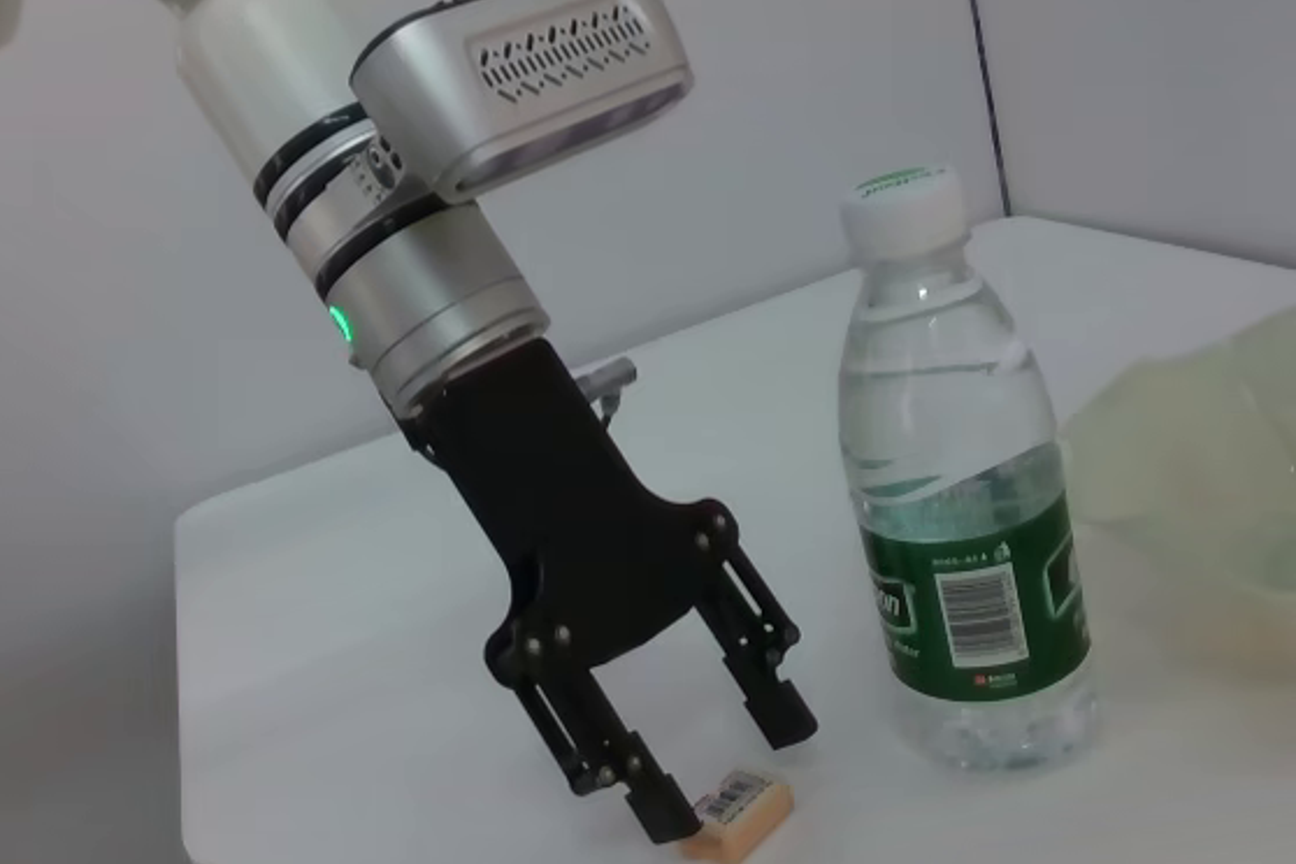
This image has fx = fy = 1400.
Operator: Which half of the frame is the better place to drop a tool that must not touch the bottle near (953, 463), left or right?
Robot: Left.
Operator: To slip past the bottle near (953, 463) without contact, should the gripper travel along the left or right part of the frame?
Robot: Left.
